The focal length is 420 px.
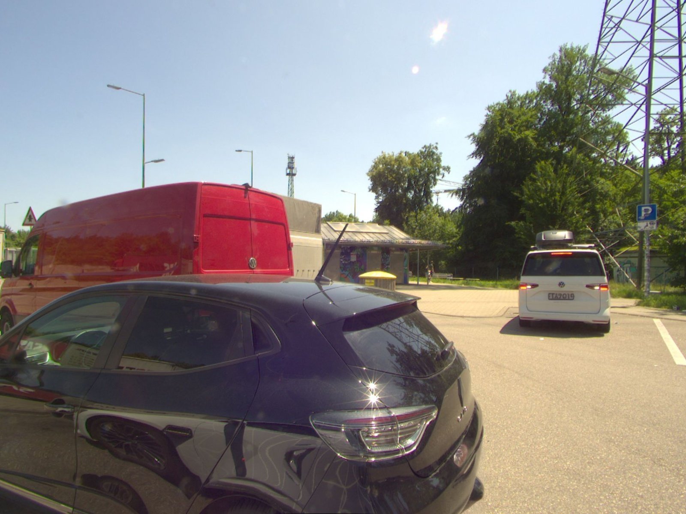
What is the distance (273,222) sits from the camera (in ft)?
19.4

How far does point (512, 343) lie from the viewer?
27.6 feet

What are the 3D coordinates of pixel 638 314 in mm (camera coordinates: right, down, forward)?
(9250, 1742, 13657)

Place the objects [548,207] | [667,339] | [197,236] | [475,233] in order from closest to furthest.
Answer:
1. [197,236]
2. [667,339]
3. [548,207]
4. [475,233]

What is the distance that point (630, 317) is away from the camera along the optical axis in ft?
43.3

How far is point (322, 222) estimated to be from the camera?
9.66 metres

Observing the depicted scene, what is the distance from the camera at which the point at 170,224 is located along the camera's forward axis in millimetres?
5067

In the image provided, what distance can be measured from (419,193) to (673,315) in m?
51.1

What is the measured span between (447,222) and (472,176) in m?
15.1

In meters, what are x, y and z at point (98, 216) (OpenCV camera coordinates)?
(-3.62, -0.58, 6.08)

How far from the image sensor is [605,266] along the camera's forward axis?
31.2 ft

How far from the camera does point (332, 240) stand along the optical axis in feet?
90.0

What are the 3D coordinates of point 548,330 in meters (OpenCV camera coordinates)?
(4.78, 1.67, 10.06)

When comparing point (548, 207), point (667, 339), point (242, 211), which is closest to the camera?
point (242, 211)

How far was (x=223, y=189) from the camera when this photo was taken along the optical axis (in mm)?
5210

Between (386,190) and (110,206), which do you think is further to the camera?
(386,190)

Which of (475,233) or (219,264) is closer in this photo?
(219,264)

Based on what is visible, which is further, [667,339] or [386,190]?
[386,190]

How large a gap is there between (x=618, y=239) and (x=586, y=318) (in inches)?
1602

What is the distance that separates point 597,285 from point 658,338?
159 centimetres

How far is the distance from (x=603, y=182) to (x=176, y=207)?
56.6 meters

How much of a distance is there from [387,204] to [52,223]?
60639 millimetres

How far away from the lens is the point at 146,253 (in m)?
5.29
